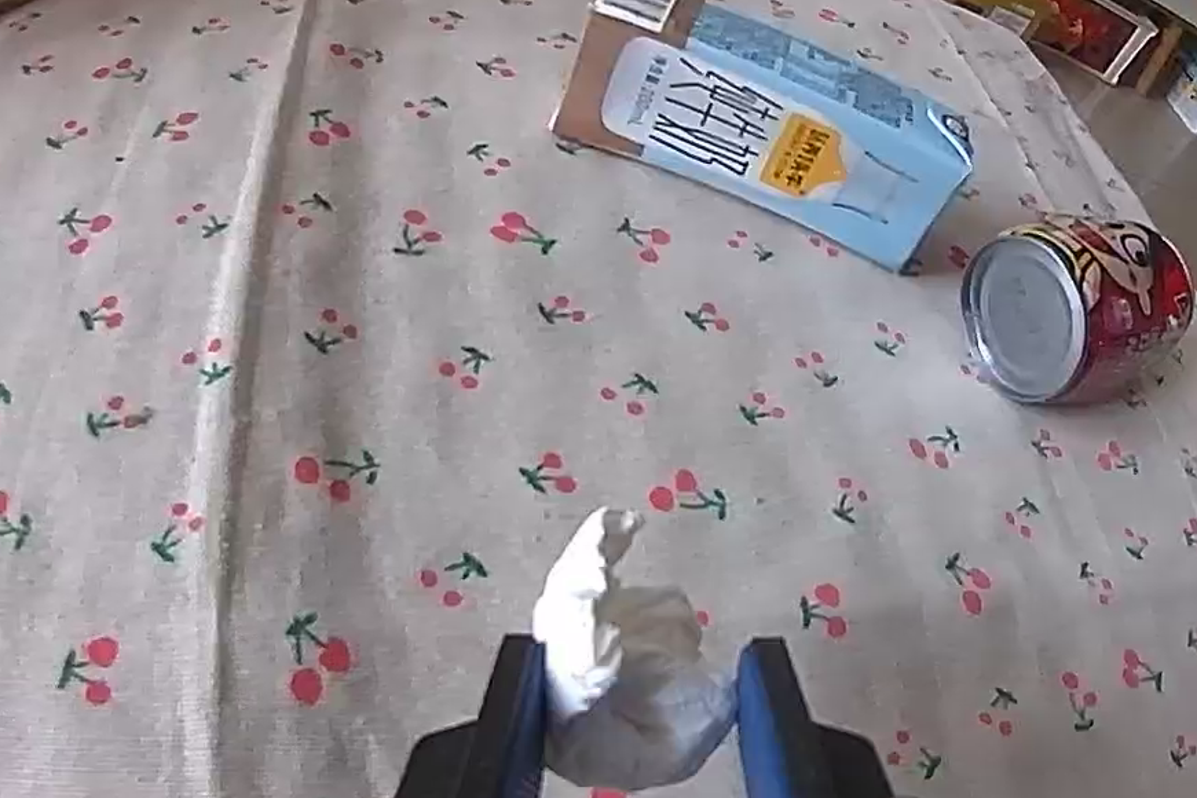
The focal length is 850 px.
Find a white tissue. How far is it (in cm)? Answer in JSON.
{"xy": [633, 702], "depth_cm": 11.4}
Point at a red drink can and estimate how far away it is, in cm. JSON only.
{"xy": [1069, 304], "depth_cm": 21.6}
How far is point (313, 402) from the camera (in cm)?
17.7
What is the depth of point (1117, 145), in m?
1.179
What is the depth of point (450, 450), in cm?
18.4
